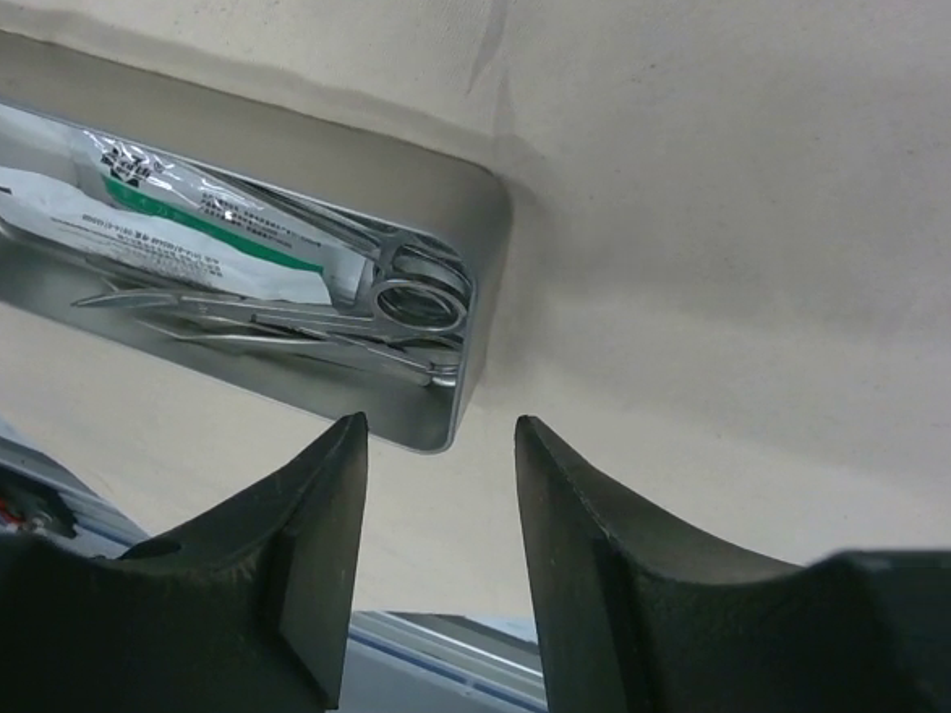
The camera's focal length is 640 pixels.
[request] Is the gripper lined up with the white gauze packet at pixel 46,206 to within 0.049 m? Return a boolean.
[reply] false
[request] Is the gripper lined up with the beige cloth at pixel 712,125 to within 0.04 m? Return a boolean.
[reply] false
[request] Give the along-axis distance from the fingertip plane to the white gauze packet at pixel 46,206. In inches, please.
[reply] Approx. 2.9 in.
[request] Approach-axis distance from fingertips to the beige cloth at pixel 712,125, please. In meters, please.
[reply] 0.035 m forward.
